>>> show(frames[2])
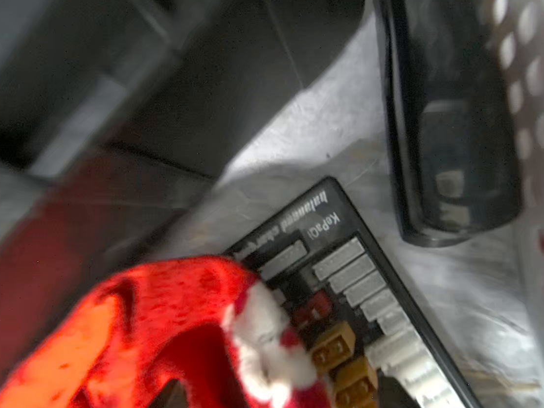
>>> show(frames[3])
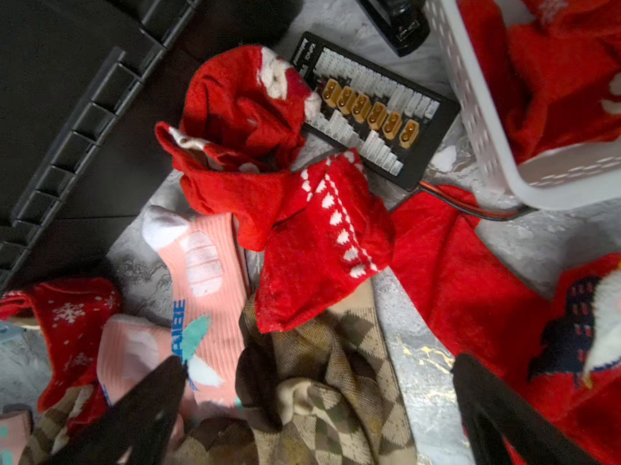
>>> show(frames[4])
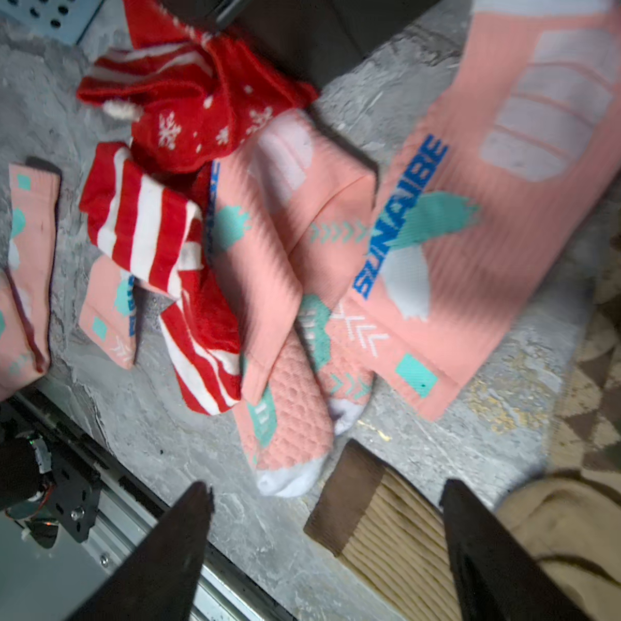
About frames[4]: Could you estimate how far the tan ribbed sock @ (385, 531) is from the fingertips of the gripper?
0.148 meters
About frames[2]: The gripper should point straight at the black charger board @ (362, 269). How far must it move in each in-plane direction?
right 0.028 meters, up 0.016 meters
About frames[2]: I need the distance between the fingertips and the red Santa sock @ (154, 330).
0.049 meters
